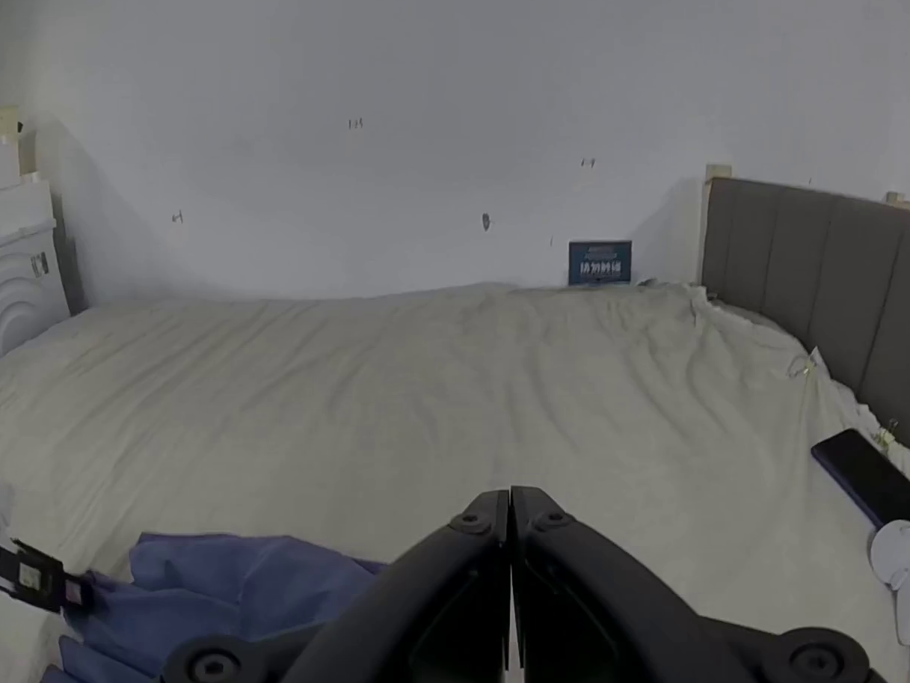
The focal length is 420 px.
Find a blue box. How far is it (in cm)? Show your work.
Location: (600, 260)
Edges: (569, 263), (631, 262)
Span in the image = sqrt((631 - 569)^2 + (263 - 262)^2) = 62 px
True span: about 17.8 cm
Distance = focal length * true span / span in the image = 420 * 17.8 / 62 = 120.6 cm
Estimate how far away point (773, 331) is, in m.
0.67
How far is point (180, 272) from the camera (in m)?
1.09
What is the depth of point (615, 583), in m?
0.06
